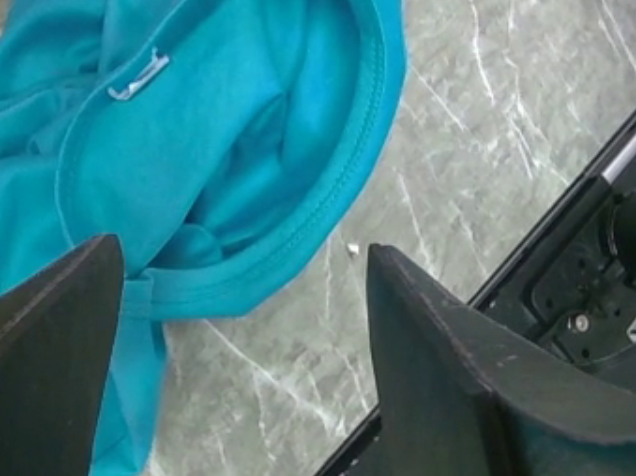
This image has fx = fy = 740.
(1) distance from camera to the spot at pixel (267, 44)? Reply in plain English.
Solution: Maybe 314mm.
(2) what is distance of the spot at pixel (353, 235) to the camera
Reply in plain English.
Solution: 427mm or so.
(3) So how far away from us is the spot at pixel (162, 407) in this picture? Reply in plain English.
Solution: 366mm from the camera.
